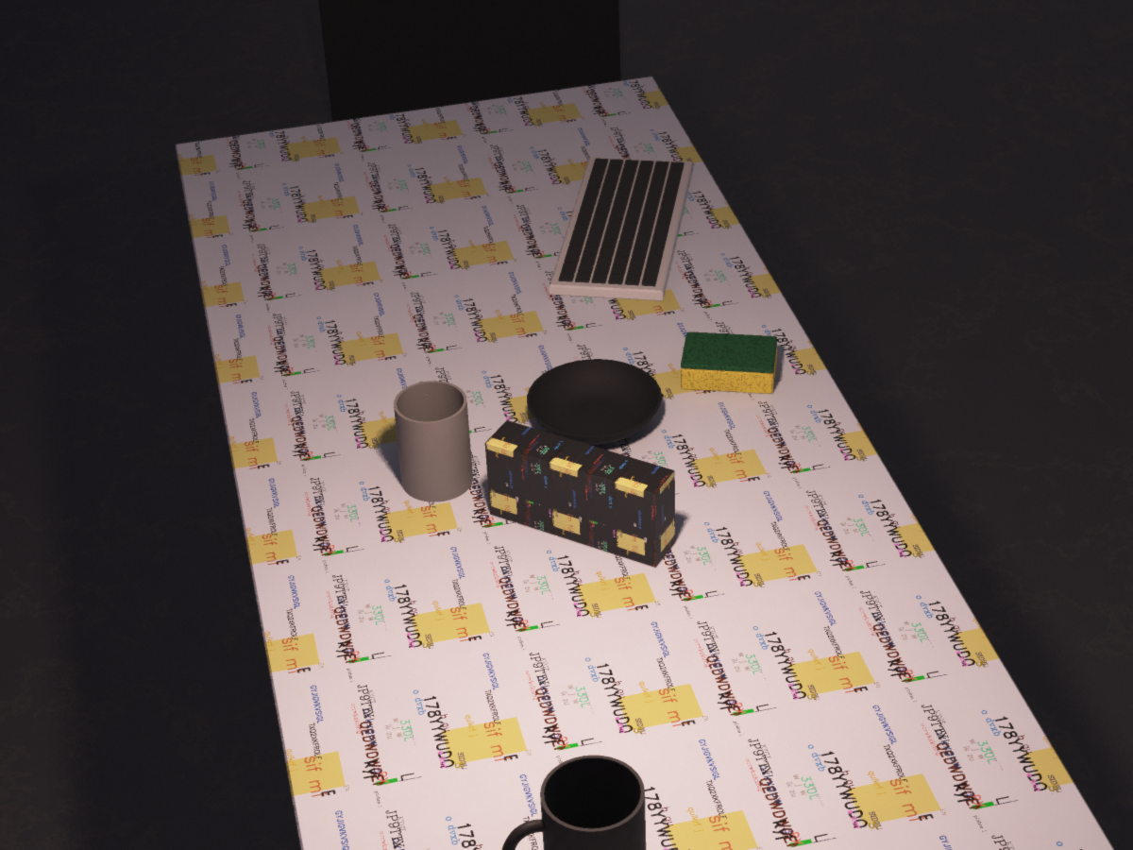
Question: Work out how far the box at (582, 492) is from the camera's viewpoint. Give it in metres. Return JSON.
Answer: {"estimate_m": 2.01}

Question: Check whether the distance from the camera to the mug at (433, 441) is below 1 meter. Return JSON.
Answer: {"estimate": false}

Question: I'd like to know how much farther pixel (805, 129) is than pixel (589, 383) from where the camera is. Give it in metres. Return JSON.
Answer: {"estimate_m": 2.00}

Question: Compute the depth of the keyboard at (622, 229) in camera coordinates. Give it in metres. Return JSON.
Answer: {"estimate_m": 2.49}

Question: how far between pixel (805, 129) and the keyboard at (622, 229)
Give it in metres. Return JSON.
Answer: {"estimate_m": 1.84}

